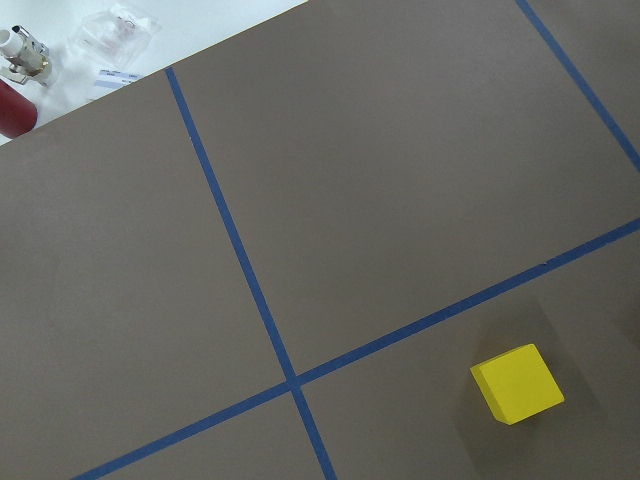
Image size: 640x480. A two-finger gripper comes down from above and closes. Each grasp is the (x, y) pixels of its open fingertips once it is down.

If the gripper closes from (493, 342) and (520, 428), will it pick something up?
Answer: Yes

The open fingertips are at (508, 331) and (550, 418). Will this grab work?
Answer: Yes

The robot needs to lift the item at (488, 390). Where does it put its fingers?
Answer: [[473, 398], [549, 365]]

